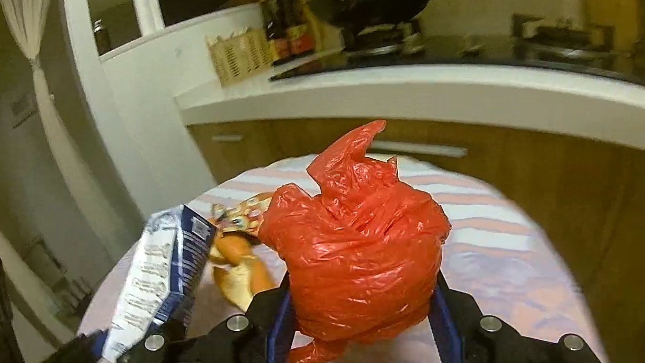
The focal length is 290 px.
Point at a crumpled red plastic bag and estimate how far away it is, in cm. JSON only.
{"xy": [361, 254], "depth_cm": 10.0}
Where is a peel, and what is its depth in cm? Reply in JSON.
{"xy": [240, 268], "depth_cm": 24.7}
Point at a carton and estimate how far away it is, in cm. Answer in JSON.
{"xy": [162, 268], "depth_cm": 16.1}
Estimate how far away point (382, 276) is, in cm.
9.5
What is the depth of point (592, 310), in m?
0.378
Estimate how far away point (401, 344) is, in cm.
18.9
